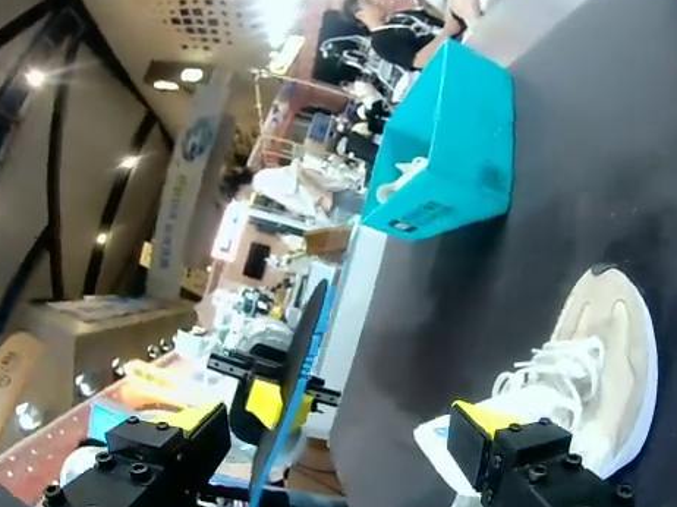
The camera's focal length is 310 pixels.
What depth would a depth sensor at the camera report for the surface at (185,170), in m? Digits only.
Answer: 6.43
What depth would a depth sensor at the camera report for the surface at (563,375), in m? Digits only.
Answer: 0.15
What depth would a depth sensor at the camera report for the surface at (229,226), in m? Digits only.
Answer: 6.67
